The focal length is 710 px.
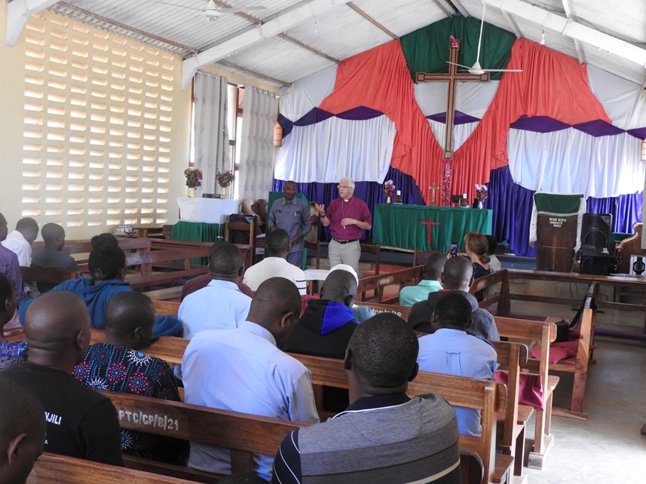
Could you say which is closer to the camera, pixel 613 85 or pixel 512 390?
pixel 512 390

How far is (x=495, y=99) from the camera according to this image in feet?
39.5

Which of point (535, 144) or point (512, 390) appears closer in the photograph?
point (512, 390)

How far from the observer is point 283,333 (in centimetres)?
228

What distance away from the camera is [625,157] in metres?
11.2

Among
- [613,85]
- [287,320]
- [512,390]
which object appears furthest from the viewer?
[613,85]

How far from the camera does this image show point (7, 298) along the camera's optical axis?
2.56m

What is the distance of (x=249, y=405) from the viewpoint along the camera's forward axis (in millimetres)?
2078

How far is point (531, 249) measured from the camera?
11.9 meters

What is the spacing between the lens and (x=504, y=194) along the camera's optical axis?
12.1 m

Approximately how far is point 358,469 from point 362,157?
1173 centimetres

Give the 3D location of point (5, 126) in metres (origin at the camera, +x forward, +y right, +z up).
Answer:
(7.98, -3.58, 1.30)

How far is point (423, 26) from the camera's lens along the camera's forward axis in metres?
12.5

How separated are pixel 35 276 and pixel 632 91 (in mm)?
9515

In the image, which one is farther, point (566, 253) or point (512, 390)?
point (566, 253)

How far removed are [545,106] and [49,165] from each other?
7760 mm

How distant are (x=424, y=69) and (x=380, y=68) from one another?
2.60 feet

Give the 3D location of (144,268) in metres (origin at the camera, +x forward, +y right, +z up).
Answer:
(5.62, -1.42, -0.21)

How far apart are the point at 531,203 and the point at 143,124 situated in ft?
20.9

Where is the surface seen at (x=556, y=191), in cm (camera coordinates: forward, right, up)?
(1172, 387, 84)

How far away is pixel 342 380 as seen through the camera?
8.41ft

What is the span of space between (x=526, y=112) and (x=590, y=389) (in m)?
7.37

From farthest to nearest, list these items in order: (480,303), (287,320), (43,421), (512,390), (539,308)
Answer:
(539,308) → (480,303) → (512,390) → (287,320) → (43,421)
